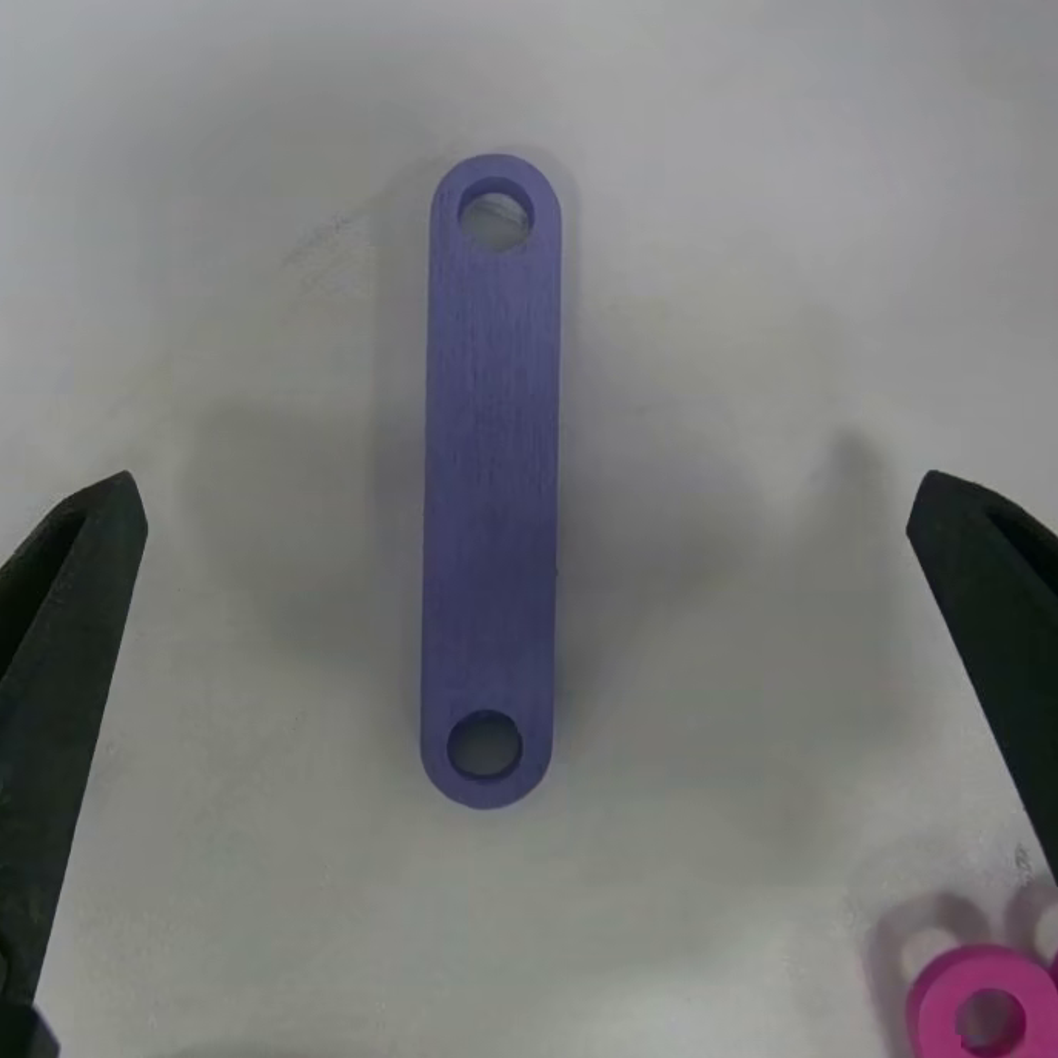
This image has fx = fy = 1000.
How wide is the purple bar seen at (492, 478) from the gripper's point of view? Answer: 0.7 in
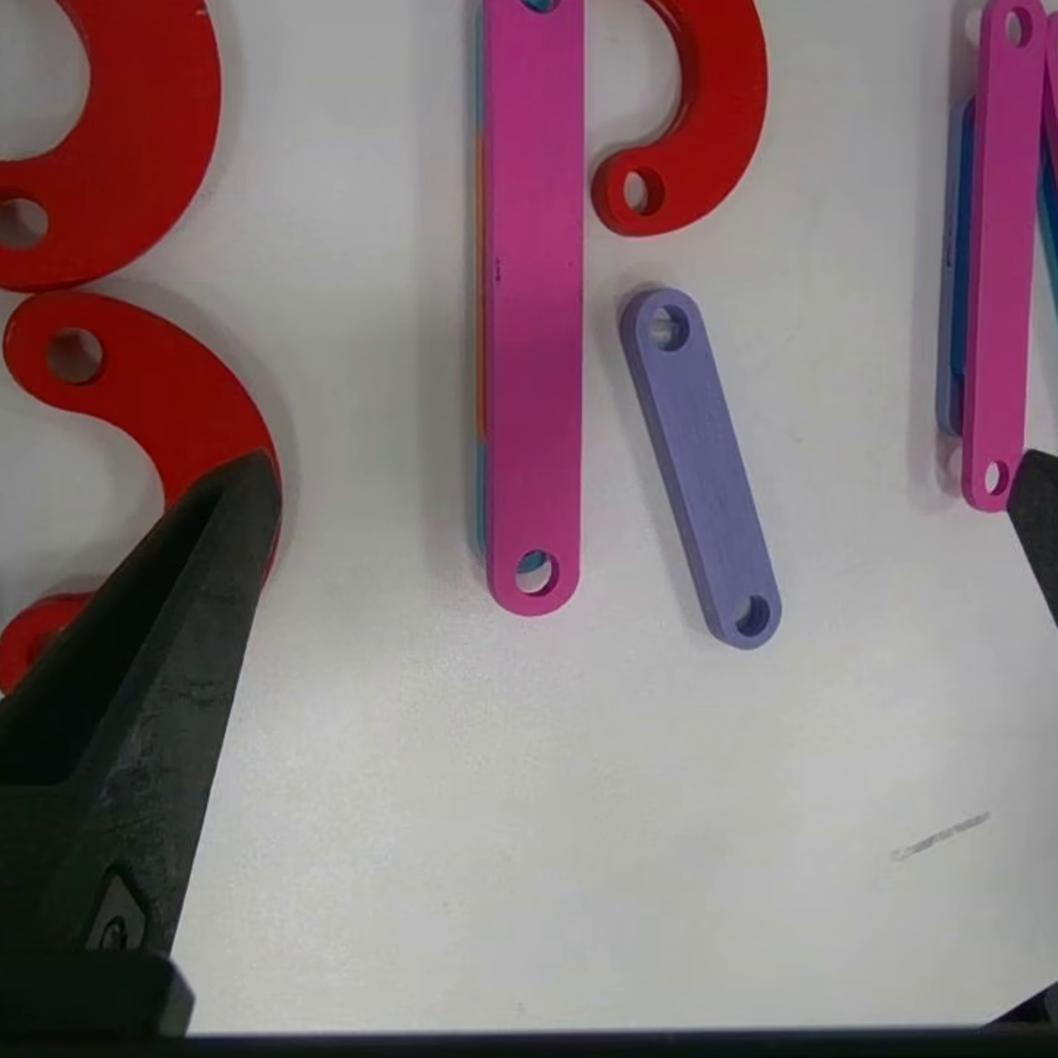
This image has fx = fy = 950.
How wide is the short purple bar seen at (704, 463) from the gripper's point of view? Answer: 0.8 in
